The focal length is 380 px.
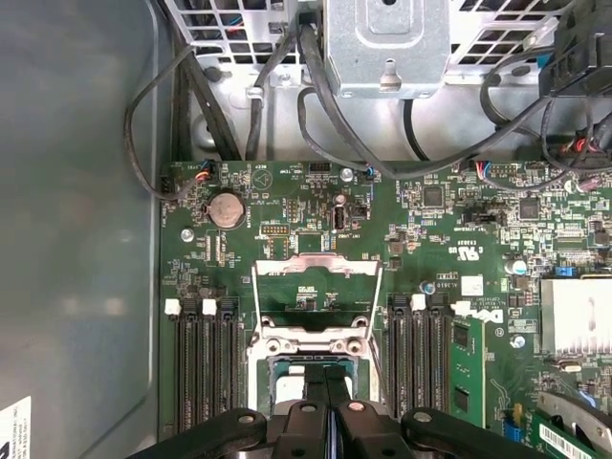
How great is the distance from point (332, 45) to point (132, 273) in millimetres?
145

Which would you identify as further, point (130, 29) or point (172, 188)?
point (172, 188)

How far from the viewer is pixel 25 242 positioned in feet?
0.39

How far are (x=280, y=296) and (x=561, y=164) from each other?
0.18 meters

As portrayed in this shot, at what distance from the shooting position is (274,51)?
220 millimetres

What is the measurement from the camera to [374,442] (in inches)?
3.48

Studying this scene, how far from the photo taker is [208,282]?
0.734ft

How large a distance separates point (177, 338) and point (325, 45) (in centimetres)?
17.2

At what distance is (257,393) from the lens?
0.22m

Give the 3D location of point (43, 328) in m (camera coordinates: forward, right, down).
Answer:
(0.127, -0.088, 0.032)

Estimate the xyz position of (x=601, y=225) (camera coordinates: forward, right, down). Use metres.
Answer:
(0.226, 0.180, -0.005)

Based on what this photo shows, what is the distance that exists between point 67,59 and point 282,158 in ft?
0.42

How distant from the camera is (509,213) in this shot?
226mm

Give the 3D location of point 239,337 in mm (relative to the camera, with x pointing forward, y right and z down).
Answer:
(221, -37, 60)

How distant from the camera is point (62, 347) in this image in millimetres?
137

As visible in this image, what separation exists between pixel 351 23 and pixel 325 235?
0.375 ft

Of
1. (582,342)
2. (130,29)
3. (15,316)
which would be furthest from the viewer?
(582,342)

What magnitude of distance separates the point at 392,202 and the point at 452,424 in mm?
144

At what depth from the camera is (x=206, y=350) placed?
0.22 meters

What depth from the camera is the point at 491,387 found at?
0.22 meters

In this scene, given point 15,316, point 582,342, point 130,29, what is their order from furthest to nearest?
point 582,342, point 130,29, point 15,316

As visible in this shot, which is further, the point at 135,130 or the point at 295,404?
the point at 135,130

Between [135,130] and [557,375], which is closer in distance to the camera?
[135,130]
